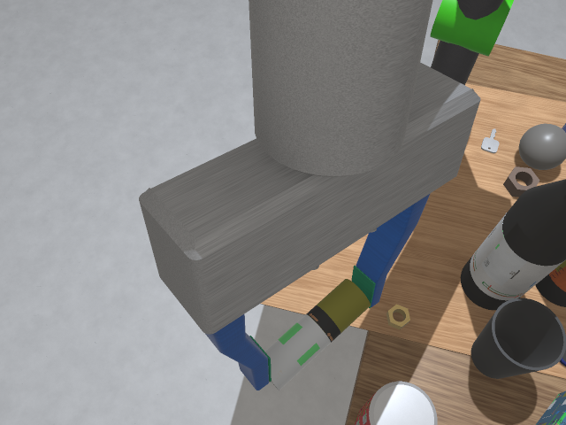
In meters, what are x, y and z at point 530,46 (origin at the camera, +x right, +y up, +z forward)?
(1.024, 0.687, 2.172)

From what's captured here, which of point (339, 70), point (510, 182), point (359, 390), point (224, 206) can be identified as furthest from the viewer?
point (510, 182)

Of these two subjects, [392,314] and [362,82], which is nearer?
[362,82]

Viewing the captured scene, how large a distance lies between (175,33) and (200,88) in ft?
1.08

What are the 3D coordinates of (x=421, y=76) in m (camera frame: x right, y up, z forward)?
(0.060, 0.058, 0.226)

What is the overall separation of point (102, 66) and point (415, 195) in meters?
2.12

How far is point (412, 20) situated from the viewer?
0.14 meters

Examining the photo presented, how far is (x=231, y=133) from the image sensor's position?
195.8 cm

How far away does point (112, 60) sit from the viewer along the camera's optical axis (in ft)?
6.98

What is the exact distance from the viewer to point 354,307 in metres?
0.29

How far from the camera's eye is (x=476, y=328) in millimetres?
668

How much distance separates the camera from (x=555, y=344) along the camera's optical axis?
0.56 m

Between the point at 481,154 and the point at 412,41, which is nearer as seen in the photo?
the point at 412,41

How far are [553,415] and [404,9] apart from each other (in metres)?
0.59

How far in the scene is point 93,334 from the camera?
1.60 m

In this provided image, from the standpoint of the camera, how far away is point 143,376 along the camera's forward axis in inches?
60.64

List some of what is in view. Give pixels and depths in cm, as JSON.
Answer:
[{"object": "ball", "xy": [543, 146], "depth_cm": 73.0}]

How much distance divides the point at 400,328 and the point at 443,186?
0.23 meters
